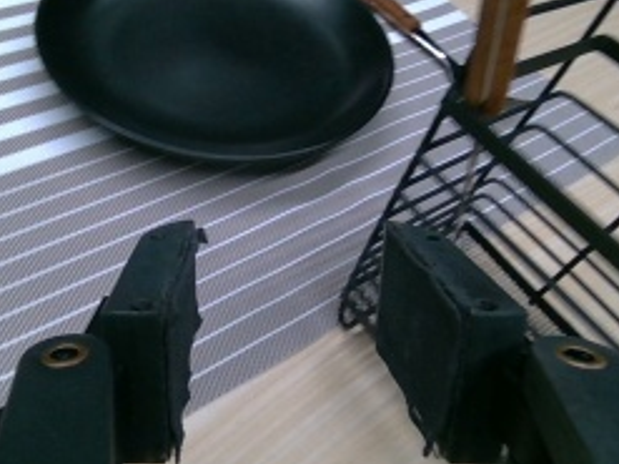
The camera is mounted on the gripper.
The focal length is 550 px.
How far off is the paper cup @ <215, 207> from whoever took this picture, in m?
Not found.
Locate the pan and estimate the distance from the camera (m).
<211, 43>, 0.339 m
